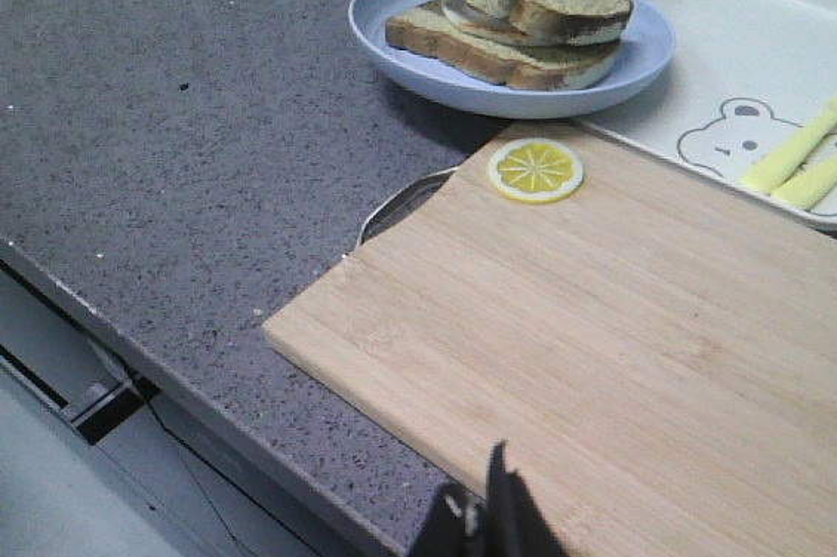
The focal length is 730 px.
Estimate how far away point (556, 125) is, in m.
0.473
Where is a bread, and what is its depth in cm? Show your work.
Position in the image: (422, 31)
Edge pixels: (387, 23), (605, 73)
Span in the image = √((605 − 387)² + (73 − 23)²) = 224 px
True span ≈ 15.5 cm
Depth = focal length × true span ÷ span in the image = 730 × 15.5 ÷ 224 = 50.5 cm
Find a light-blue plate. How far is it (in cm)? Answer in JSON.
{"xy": [646, 49], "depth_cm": 51.2}
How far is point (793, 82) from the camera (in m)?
0.528
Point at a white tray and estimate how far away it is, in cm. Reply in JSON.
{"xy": [759, 64], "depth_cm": 54.2}
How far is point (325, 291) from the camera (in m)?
0.384
